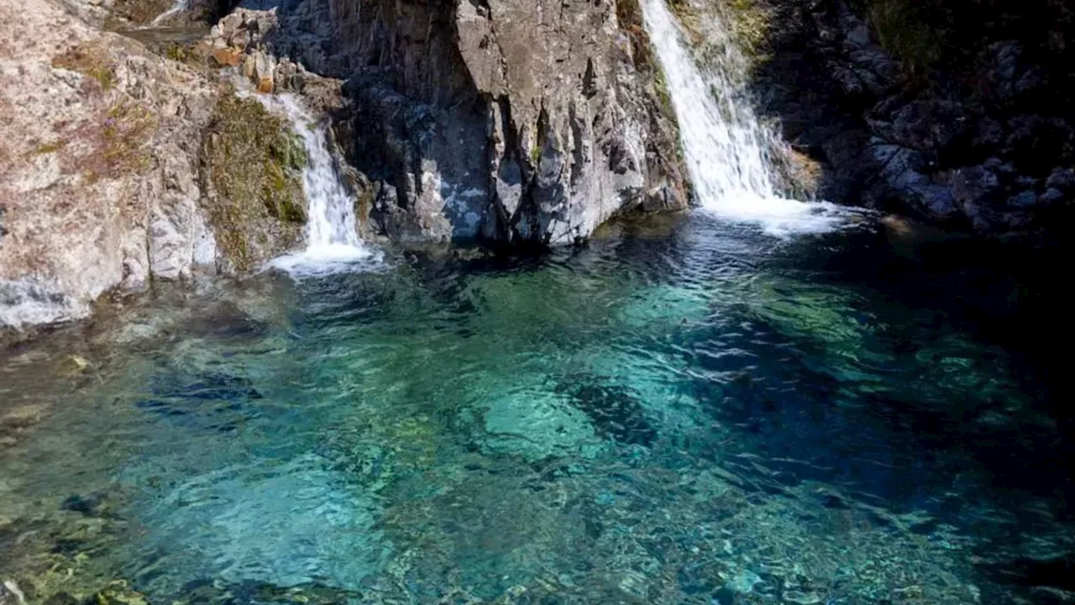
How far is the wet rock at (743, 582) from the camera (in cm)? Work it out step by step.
Opposite edges: (752, 571), (733, 591)
Physical size: about 27.5 cm
Apparent size = sqrt((752 - 733)^2 + (591 - 571)^2) = 28 px
Focal length: about 870 px
Distance from the camera = focal length * physical size / apparent size = 870 * 27.5 / 28 = 854.5 cm
